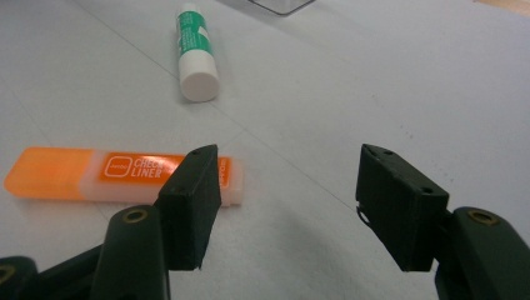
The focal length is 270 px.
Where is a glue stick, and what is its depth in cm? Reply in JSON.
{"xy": [198, 71], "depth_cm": 17.2}
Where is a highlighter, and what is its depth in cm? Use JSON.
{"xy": [54, 173], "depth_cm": 13.3}
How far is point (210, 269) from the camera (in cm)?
12.6
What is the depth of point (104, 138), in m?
0.171
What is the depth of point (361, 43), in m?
0.239
